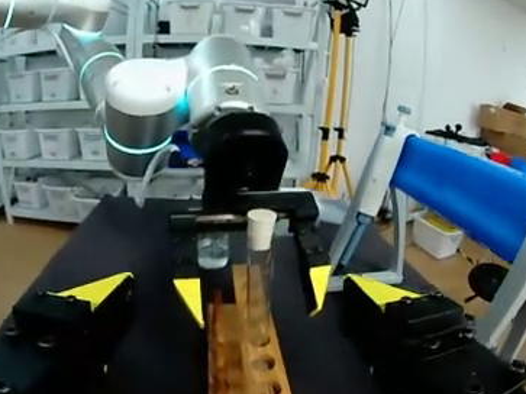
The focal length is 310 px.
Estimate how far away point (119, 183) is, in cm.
215.1
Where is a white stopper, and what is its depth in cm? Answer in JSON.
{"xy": [261, 219], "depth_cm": 21.6}
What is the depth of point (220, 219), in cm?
26.8
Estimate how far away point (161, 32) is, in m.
1.95
